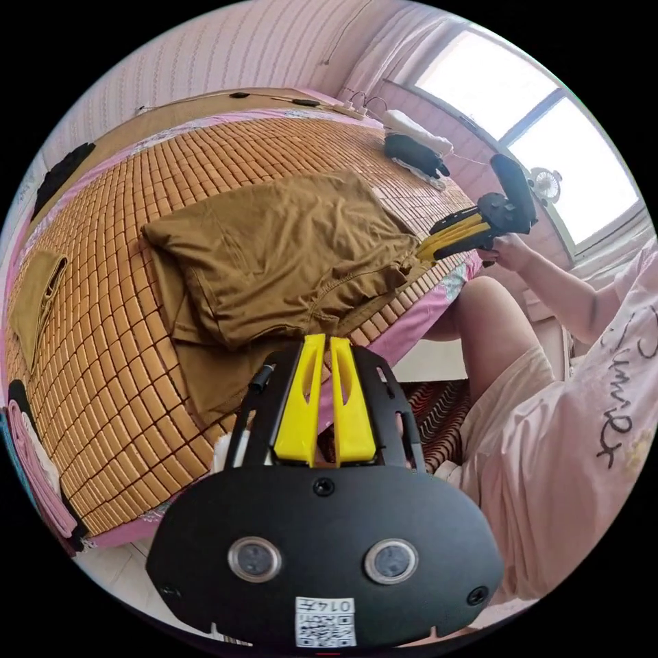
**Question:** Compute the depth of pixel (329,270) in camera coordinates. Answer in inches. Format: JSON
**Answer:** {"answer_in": 11.4}

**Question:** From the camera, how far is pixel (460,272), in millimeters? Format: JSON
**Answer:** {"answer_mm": 446}

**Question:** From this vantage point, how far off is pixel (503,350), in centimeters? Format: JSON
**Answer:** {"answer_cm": 30.2}

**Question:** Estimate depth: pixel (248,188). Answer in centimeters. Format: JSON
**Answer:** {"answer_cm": 26.7}

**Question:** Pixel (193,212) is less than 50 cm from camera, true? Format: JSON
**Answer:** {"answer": true}

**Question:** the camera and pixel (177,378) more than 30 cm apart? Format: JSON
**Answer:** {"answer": false}

